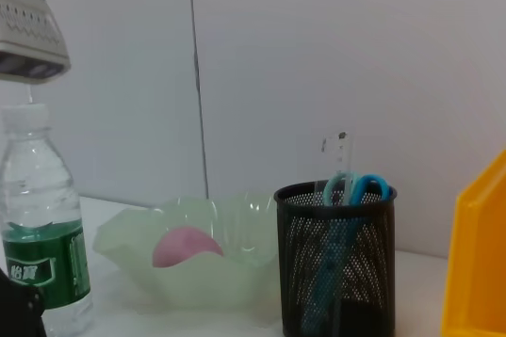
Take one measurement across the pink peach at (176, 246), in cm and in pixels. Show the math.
Actual span ≈ 5.2 cm
Endpoints: (154, 251), (212, 239)
Span in the image = √((212 - 154)² + (251 - 239)²) = 59 px
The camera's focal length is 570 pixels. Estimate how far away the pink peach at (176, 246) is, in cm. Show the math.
Depth = focal length × actual span / span in the image = 570 × 5.2 / 59 = 50.2 cm
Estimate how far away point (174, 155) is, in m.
0.77
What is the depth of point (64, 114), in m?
0.93
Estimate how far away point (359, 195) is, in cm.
41.3
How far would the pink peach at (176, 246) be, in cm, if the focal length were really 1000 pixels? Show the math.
Depth = focal length × actual span / span in the image = 1000 × 5.2 / 59 = 88.1 cm
